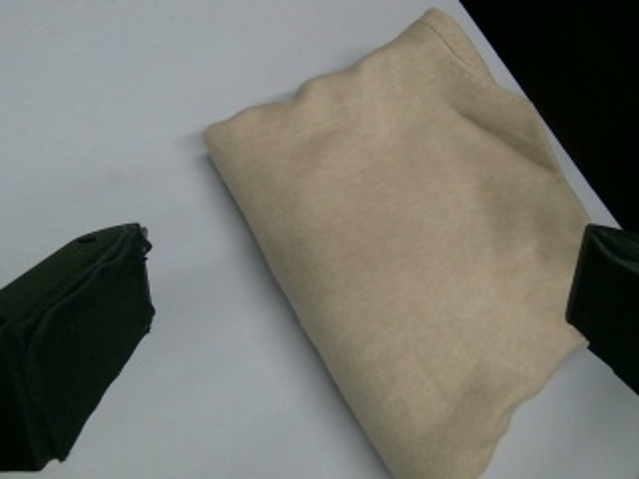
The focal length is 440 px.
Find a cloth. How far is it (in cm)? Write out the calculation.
Pixel: (410, 204)
Opposite edges: (340, 72), (518, 403)
Apparent span = sqrt((518 - 340)**2 + (403 - 72)**2) = 376 px
True span ~ 22.3 cm
Distance = focal length * true span / apparent span = 440 * 22.3 / 376 = 26.1 cm
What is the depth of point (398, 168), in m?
0.276
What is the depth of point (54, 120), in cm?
24.2
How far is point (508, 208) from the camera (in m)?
0.295
